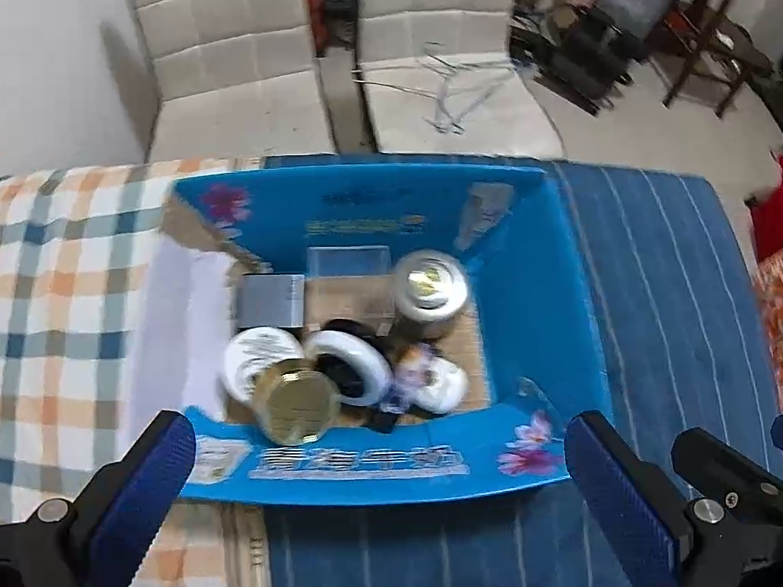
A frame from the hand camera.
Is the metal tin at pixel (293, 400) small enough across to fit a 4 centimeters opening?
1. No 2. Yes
1. No

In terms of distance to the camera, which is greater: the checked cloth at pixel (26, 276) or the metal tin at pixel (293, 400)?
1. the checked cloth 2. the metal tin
1. the checked cloth

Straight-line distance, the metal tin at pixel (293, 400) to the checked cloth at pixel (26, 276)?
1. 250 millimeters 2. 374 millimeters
2. 374 millimeters

